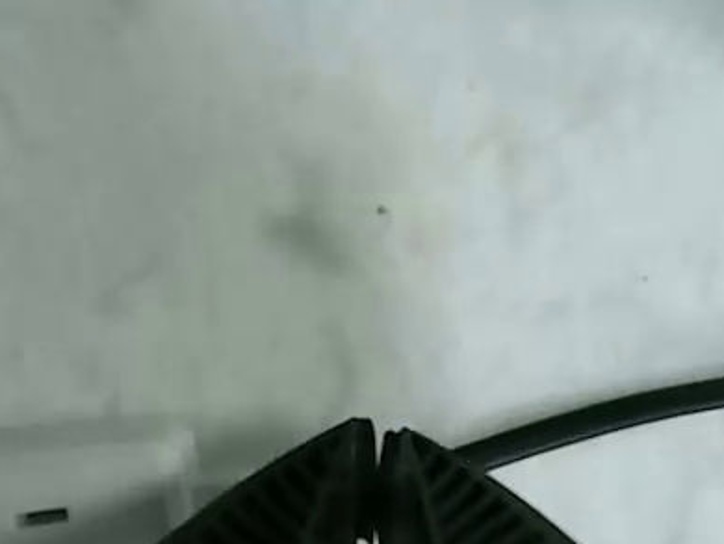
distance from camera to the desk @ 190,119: 13cm
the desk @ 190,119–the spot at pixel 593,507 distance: 9cm
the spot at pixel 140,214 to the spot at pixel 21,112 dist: 2cm
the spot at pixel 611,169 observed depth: 13cm
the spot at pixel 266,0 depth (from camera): 13cm
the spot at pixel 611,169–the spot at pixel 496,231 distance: 2cm
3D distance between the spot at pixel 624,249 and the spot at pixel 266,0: 7cm
